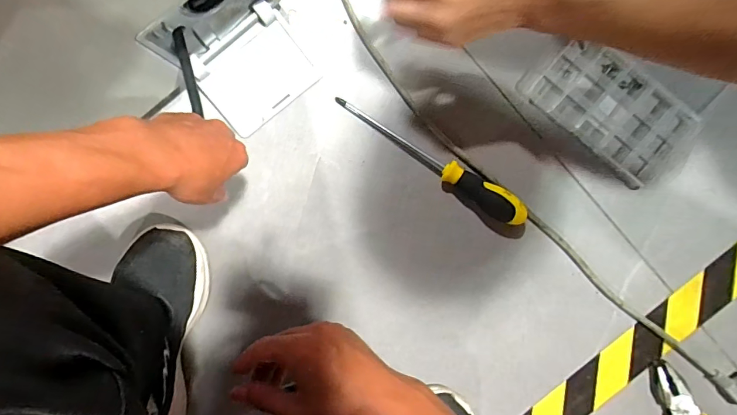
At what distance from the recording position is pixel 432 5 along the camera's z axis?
35.7 cm

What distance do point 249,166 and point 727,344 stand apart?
0.607 m

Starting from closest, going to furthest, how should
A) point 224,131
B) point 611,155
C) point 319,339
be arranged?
point 319,339 → point 224,131 → point 611,155

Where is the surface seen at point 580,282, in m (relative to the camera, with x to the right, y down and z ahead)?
(0.239, 0.084, 0.477)

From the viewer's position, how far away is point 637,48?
0.317 m

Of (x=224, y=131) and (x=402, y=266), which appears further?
(x=402, y=266)

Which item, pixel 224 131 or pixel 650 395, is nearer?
pixel 224 131

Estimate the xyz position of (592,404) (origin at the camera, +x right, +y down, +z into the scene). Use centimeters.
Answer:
(25.5, 22.5, 48.3)

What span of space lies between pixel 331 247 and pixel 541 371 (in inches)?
10.98

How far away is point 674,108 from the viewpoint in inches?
18.32

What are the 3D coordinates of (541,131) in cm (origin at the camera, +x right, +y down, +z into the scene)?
(19.6, -8.6, 47.8)

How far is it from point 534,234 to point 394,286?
170 mm

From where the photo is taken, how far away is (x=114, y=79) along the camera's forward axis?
15.51 inches

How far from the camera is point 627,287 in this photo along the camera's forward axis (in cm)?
47.8

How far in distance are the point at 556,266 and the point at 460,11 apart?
0.972 ft

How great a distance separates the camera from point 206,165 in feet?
1.022

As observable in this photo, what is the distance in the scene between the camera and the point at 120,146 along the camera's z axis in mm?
253

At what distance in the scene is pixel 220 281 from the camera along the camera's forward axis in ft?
1.628

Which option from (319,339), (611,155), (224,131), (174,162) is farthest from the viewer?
(611,155)

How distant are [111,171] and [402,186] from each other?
309 millimetres

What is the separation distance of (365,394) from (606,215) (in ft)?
1.121

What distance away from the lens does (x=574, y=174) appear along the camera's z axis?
18.82 inches

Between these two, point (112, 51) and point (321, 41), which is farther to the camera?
point (321, 41)
